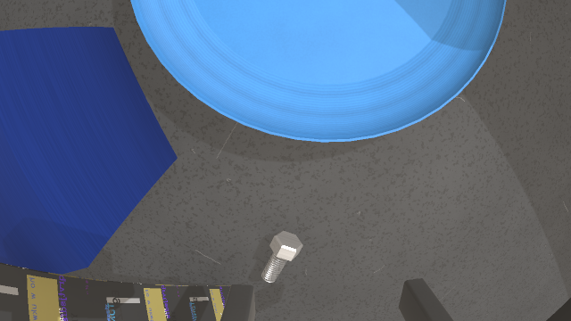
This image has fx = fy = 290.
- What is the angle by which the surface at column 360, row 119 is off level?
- ~33 degrees.
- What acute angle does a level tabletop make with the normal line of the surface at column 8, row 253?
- ~90 degrees.
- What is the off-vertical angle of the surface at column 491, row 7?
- ~51 degrees.
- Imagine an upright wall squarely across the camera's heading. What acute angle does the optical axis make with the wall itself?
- ~23 degrees.
